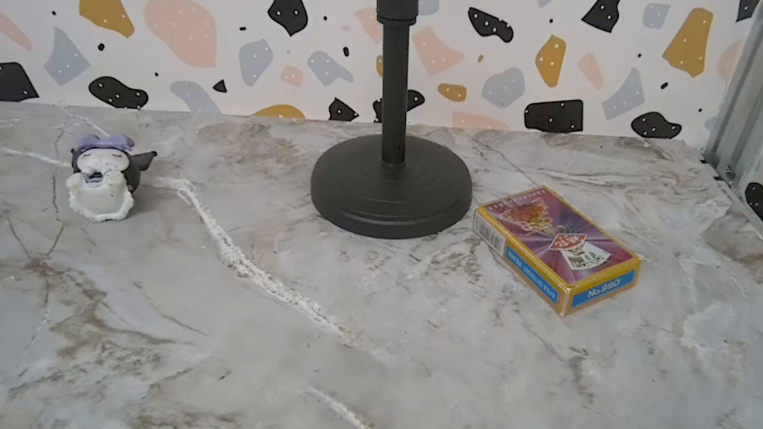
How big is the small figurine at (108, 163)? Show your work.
Physical size ≈ 5.5 cm
Edges: (85, 216), (121, 135)
Apparent size = √((121 − 85)² + (216 − 135)²) = 89 px
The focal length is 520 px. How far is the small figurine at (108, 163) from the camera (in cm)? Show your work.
Distance = focal length × physical size / apparent size = 520 × 5.5 / 89 = 32.1 cm
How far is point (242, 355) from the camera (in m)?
0.254
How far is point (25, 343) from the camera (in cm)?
25.0
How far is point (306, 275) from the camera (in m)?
0.301
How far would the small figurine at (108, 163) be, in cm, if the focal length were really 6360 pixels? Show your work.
Distance = focal length × physical size / apparent size = 6360 × 5.5 / 89 = 393.0 cm
